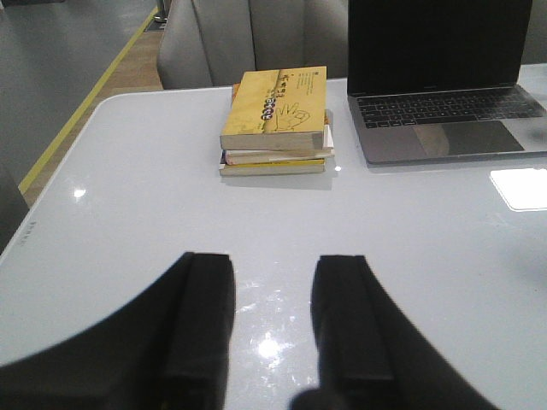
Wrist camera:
how much farther the spot at pixel (129, 297) is than the spot at pixel (344, 383) (millimetres): 384
depth reading for the spot at pixel (89, 357) (millimetres): 67
the spot at pixel (224, 131) camera distance (millimetres): 588
the spot at pixel (518, 371) distance to camera (millimetres): 364
